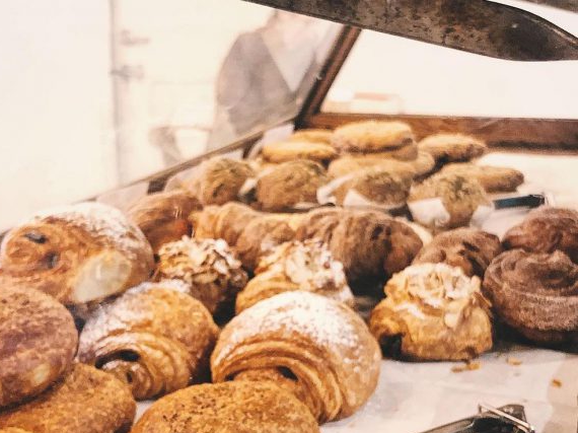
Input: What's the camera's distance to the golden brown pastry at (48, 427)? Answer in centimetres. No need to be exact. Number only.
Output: 60
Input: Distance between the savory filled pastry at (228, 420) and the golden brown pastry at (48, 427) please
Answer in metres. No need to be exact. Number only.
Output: 0.10
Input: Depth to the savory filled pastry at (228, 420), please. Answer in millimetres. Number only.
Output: 601
